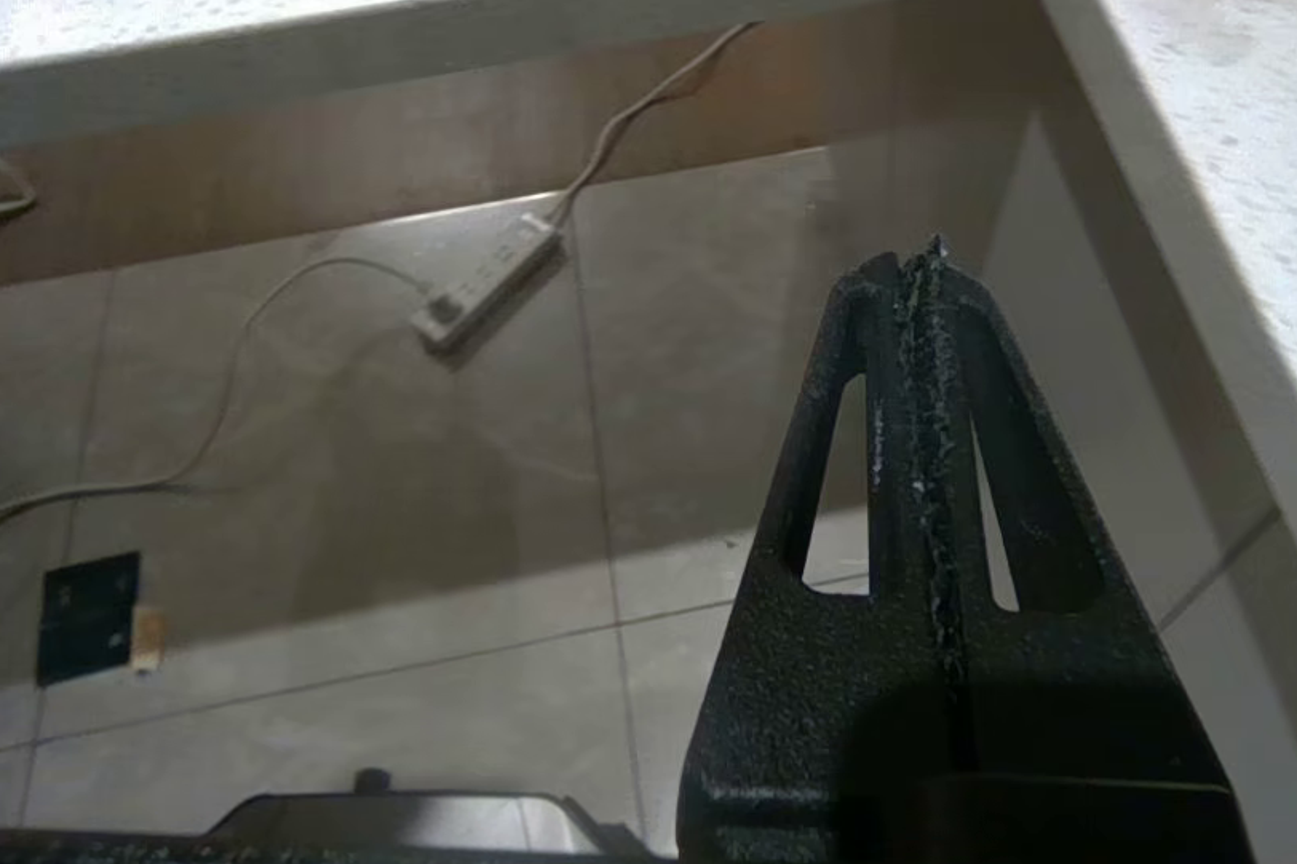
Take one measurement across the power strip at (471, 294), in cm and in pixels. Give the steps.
Actual size ≈ 21.3 cm
Edges: (423, 340), (549, 222)
Size in the image = √((549 - 423)² + (340 - 222)²) = 173 px
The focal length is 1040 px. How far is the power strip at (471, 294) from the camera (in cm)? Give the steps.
Distance = focal length × actual size / size in the image = 1040 × 21.3 / 173 = 128.0 cm
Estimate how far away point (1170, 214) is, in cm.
34.7
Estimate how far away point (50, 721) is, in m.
1.04
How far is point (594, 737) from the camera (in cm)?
102.7
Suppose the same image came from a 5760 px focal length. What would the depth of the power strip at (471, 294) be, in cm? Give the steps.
Distance = focal length × actual size / size in the image = 5760 × 21.3 / 173 = 709.2 cm
